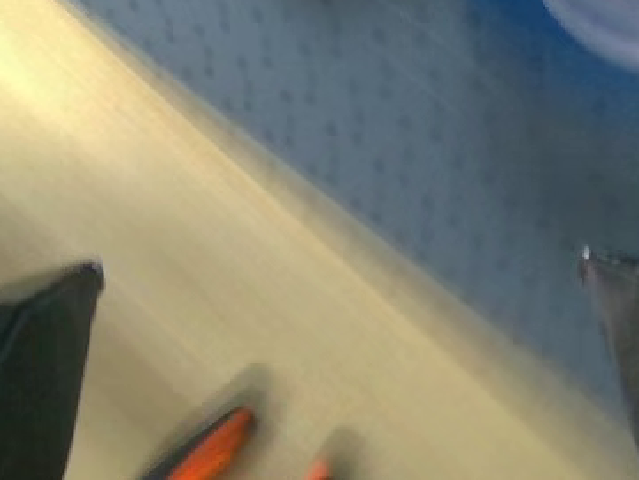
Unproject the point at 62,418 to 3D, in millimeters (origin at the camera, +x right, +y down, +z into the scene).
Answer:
(-32, 23, 87)

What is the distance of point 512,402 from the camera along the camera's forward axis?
27.7 cm

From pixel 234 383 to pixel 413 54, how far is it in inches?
5.09

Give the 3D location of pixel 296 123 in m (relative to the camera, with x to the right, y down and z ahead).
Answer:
(-0.010, -0.049, 0.291)

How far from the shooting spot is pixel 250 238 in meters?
0.280

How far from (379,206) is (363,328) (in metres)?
0.053

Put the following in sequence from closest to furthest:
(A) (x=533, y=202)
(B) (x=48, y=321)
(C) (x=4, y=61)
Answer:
(B) (x=48, y=321) < (A) (x=533, y=202) < (C) (x=4, y=61)

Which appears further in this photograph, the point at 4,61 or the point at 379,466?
the point at 4,61

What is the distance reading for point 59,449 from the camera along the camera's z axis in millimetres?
85

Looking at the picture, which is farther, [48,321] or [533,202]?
[533,202]

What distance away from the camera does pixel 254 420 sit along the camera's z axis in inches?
9.29

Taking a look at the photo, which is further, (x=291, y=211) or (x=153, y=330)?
(x=291, y=211)

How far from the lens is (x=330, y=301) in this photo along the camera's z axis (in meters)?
0.276

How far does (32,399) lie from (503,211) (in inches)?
8.46

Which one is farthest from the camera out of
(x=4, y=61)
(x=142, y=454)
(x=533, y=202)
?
(x=4, y=61)

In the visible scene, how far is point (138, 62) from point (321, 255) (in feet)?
0.406

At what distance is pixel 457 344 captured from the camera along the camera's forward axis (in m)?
0.284

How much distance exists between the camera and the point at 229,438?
0.724 ft

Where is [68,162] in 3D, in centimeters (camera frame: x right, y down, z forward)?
(-10.0, -3.1, 27.2)

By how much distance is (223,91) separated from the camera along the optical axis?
301 mm

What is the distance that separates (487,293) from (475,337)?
1.9cm

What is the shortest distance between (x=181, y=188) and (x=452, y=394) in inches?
5.27

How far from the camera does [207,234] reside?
0.275 metres
